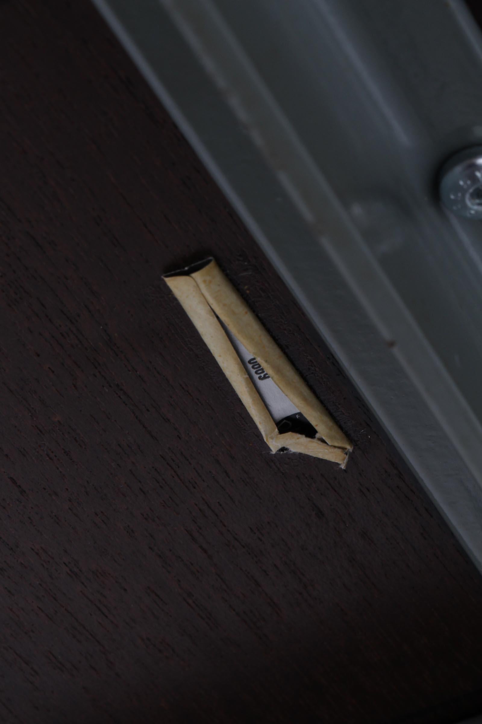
Query: Which has more distance from the camera: pixel (83, 482) or pixel (309, 211)?
Result: Pixel (83, 482)
Query: Please verify whether the lens is less than 30 cm from the beige paper wrapper at (259, 343).
Result: Yes
Query: How far back from the lens is pixel (470, 247)?
Result: 12.8 cm
Query: Work out how far pixel (101, 294) is from the camera's viewpoint.
Result: 13.6 cm
Query: Please determine how far apart pixel (101, 294) and the beige paper wrapper at (259, 343) are.
Result: 2.8 cm
Query: Give me the direct distance from pixel (83, 482) to pixel (309, 211).
Result: 7.5 cm
